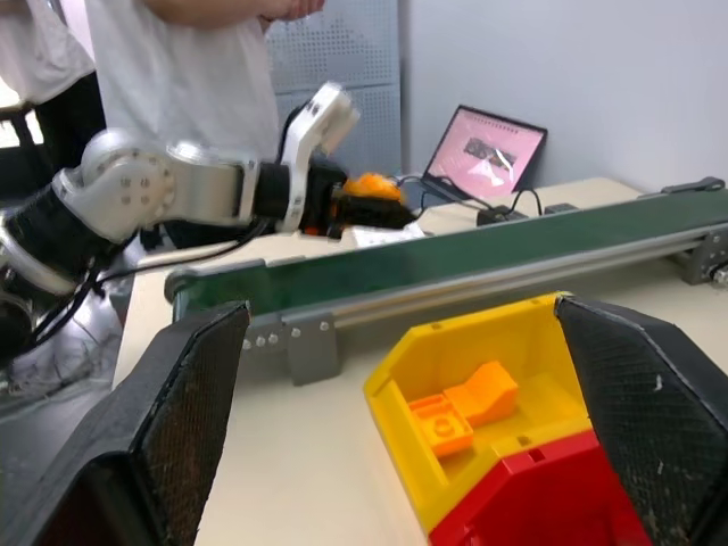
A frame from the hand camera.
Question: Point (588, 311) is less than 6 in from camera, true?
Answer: yes

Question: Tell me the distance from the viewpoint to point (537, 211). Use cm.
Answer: I'd estimate 68.8 cm.

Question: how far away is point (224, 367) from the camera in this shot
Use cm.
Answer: Estimated at 8.5 cm.

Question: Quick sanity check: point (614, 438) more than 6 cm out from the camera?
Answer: yes

